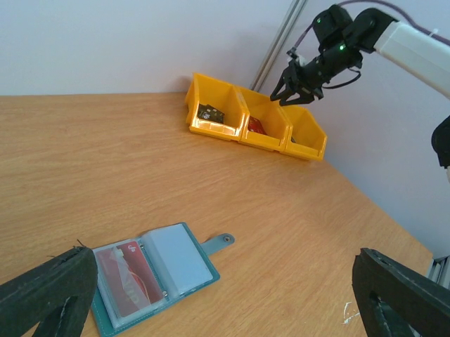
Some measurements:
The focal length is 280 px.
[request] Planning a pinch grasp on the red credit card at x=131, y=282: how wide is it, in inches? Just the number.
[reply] 2.1
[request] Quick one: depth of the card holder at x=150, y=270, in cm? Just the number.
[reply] 34.6
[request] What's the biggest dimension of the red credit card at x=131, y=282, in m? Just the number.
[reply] 0.084
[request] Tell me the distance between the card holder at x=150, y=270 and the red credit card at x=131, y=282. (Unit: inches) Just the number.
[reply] 1.1
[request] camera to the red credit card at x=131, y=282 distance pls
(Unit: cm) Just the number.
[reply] 32.3
